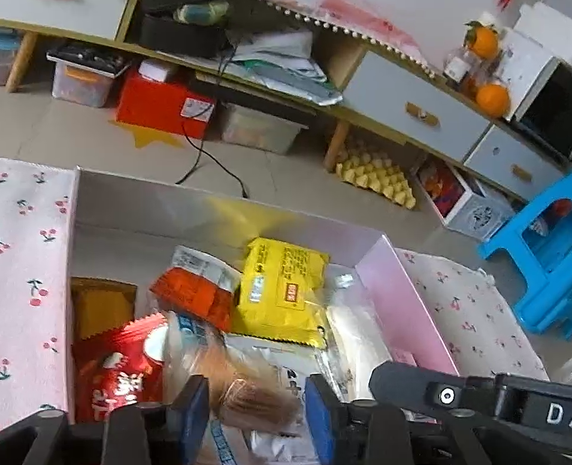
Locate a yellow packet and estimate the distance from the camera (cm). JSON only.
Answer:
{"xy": [283, 293], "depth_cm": 27.5}

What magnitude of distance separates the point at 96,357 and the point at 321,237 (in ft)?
0.696

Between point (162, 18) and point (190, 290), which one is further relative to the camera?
point (162, 18)

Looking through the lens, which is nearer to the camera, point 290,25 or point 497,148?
point 290,25

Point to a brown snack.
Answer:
(249, 395)

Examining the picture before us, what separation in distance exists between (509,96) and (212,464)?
4.303 feet

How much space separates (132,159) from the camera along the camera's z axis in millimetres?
912

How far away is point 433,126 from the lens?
117.8 cm

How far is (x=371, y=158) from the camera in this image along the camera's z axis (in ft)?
4.547

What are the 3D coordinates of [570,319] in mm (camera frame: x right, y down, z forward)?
(949, 257, 1240)

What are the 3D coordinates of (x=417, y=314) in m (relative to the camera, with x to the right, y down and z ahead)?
(0.101, 0.061, 0.325)

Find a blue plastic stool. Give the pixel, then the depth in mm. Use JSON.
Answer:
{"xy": [566, 257], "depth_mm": 1129}

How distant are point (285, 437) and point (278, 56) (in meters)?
0.950

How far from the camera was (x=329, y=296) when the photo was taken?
27.6cm

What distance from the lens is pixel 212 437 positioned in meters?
0.185

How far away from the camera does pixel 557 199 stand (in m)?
1.215

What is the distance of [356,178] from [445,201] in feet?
1.208

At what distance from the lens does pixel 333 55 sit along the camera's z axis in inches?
43.43

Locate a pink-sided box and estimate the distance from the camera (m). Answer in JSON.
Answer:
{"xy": [405, 288], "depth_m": 0.340}

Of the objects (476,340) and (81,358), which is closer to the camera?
(81,358)

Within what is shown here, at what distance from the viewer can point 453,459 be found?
78 millimetres
